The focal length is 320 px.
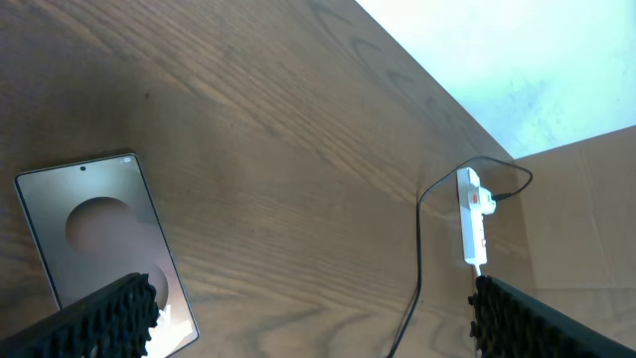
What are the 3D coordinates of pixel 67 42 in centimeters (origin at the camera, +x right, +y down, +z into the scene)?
(-20.3, -11.0, 25.6)

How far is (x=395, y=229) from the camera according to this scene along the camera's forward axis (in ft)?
1.669

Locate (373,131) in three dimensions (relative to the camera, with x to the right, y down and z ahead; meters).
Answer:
(0.086, -0.079, 0.530)

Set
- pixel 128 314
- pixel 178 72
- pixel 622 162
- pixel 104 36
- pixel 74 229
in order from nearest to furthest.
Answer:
pixel 128 314, pixel 74 229, pixel 104 36, pixel 178 72, pixel 622 162

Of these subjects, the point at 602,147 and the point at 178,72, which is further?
the point at 602,147

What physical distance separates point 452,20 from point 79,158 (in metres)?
0.650

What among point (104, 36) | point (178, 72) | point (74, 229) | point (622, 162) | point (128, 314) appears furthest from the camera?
point (622, 162)

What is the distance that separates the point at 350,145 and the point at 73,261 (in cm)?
35.1

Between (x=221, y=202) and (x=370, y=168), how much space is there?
0.255m

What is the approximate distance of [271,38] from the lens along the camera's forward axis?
0.418 m

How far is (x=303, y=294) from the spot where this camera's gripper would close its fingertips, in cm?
28.1

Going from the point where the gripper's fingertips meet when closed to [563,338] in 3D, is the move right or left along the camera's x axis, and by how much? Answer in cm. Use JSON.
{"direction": "right", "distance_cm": 4.9}

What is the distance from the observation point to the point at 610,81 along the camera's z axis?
0.740 metres

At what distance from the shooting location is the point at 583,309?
83.9 centimetres

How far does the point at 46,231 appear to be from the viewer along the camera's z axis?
0.220 meters

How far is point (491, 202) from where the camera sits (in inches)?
26.26

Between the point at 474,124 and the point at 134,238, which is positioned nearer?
the point at 134,238

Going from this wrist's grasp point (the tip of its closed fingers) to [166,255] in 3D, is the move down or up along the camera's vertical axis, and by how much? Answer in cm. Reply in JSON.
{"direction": "down", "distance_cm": 2.9}

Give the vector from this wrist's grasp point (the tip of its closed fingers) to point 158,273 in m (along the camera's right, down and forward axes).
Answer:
(-0.131, 0.043, 0.166)

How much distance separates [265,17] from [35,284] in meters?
0.369

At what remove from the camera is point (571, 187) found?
3.065ft

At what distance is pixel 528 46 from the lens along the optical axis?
66.5 cm

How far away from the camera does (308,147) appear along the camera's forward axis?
0.417 meters

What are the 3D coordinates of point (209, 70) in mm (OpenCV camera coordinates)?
(-118, -116, 341)

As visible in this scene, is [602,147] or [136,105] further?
[602,147]

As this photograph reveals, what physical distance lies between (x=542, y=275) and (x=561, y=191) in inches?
10.09

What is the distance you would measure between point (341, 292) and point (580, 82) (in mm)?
775
